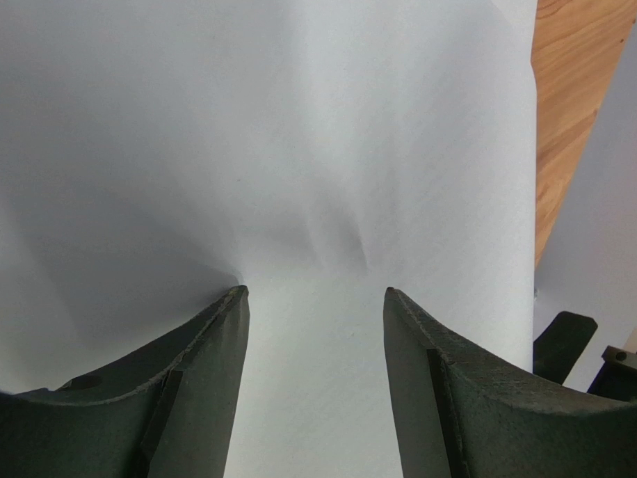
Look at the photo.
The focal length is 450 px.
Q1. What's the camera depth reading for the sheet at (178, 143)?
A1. approx. 11.4cm

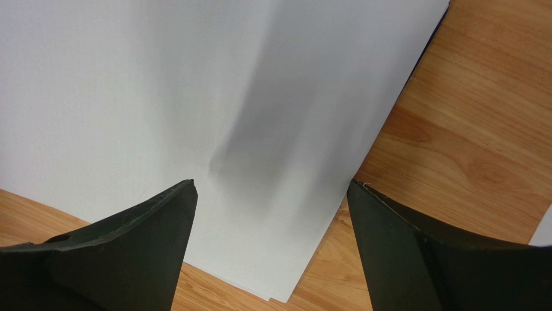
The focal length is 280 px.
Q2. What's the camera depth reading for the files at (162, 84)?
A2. approx. 14.8cm

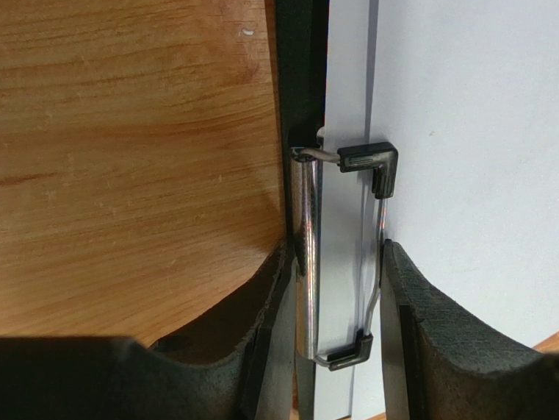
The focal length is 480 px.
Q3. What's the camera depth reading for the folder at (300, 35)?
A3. approx. 10.9cm

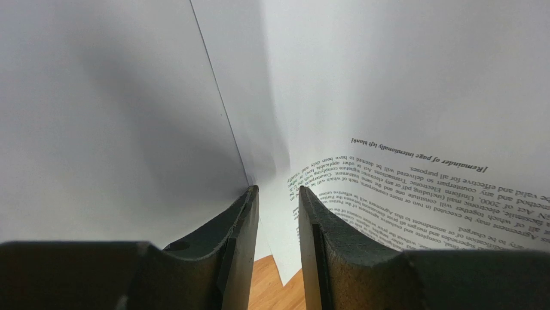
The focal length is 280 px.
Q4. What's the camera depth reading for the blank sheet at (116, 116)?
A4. approx. 9.0cm

